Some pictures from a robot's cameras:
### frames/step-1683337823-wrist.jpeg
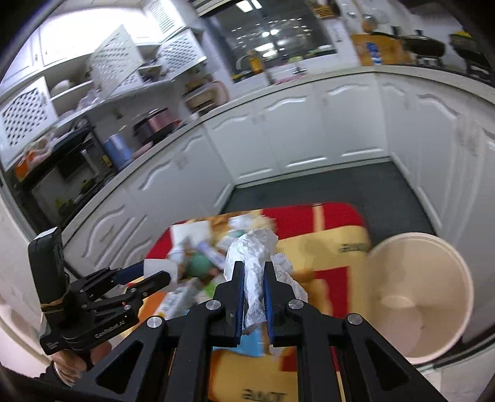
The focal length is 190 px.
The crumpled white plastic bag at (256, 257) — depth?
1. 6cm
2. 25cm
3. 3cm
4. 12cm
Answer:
4.
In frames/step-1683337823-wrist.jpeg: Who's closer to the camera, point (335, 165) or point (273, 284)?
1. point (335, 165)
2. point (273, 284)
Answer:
2.
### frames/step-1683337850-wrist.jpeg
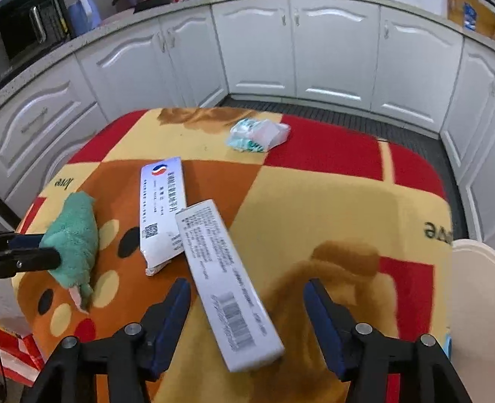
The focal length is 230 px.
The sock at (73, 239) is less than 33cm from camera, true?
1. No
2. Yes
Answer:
2.
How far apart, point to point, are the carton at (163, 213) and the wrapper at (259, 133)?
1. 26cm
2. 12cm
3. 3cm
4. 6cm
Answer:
2.
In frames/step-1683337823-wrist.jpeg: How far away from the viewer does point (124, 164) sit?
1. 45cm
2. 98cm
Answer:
2.
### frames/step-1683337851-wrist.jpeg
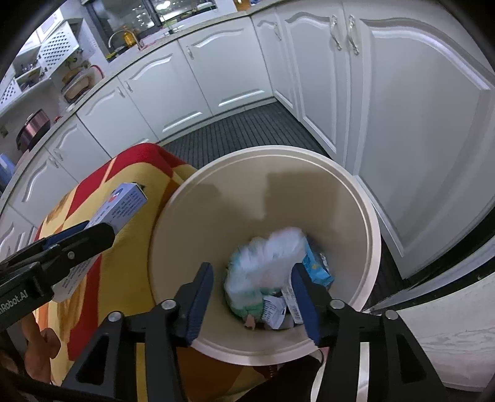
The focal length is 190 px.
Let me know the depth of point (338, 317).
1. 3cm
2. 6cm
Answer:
2.
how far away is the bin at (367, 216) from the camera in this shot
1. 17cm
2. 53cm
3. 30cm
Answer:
1.
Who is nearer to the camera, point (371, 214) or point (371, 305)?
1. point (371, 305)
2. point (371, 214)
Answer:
2.
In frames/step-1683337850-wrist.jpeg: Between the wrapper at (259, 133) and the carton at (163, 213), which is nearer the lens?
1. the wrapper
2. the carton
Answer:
2.
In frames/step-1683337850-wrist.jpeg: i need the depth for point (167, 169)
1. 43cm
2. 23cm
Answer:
2.
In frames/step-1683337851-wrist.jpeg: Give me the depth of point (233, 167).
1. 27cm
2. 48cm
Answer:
1.
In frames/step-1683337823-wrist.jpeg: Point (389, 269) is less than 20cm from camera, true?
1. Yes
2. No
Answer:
2.
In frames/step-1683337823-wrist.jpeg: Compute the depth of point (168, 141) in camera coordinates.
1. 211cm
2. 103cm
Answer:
2.
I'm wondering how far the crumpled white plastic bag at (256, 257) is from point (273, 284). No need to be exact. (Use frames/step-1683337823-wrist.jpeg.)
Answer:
3cm
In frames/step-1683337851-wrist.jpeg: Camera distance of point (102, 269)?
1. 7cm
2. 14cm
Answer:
2.
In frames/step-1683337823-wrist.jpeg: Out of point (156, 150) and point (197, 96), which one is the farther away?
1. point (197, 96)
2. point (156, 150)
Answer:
1.
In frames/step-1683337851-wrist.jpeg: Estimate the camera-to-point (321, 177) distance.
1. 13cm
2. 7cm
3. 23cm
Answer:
3.
